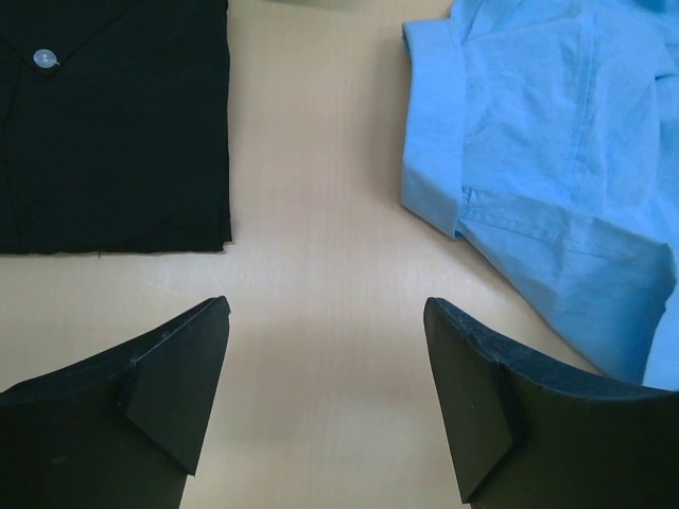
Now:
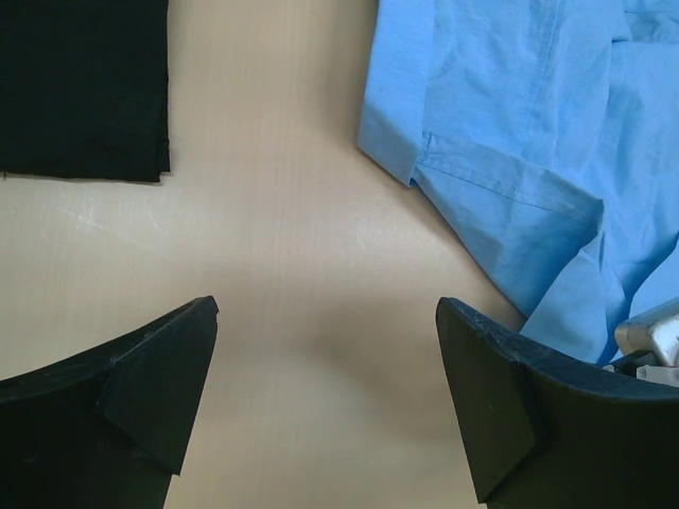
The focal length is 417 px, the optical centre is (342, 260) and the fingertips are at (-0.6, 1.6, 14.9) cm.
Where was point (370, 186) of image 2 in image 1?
[418, 240]
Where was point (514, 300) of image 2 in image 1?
[579, 348]
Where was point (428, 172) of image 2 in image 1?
[471, 225]
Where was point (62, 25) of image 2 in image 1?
[144, 130]
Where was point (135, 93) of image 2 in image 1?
[201, 178]
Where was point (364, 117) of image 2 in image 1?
[404, 178]
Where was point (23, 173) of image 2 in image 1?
[112, 251]
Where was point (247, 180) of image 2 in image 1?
[300, 243]
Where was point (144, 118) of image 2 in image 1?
[209, 197]
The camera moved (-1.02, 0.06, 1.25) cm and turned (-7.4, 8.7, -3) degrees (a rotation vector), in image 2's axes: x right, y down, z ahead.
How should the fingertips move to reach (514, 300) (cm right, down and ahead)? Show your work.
In image 1: (579, 348)
Lens distortion: small
Without the rotation = (579, 348) rotated by (7.4, -8.7, 3) degrees = (495, 298)
Parallax in x = 495 - 514 = -19 px
Pixels from centre = 495 - 342 = 153 px
Depth = (focal length * move right - pixels from centre * move ahead) / parallax = (417 * (-1.02) - 153 * 1.25) / (-19) = (-425.34 - 191.25) / (-19) = -616.59 / (-19) = 32.5 cm
Right of the camera = (x - centre x) * depth / focal length = (514 - 342) * 32.5 / 417 = 13.4 cm
Down from the camera = (y - centre y) * depth / focal length = (300 - 260) * 32.5 / 417 = 3.1 cm
From the fingertips = (right, down, depth) - fingertips = (13.4, 3.1, 32.5) - (-0.6, 1.6, 14.9) = (14.0, 1.5, 17.6) cm
Between the fingers? no
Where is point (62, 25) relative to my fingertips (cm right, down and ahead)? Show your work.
In image 1: (144, 130)
Lens distortion: small
Without the rotation = (144, 130) rotated by (7.4, -8.7, 3) degrees = (55, 39)
Parallax in y = 39 - 25 = 14 px
Pixels from centre = 39 - 260 = -221 px
Depth = (focal length * move down - pixels from centre * move ahead) / parallax = (417 * 0.06 - (-221) * 1.25) / 14 = (25.02 - (-276.25)) / 14 = 301.27 / 14 = 21.5 cm
Right of the camera ≈ -14.7 cm
Down from the camera ≈ -12.3 cm
From the fingertips = (right, down, depth) - fingertips = (-14.7, -12.3, 21.5) - (-0.6, 1.6, 14.9) = (-14.1, -13.9, 6.6) cm
Between the fingers? no
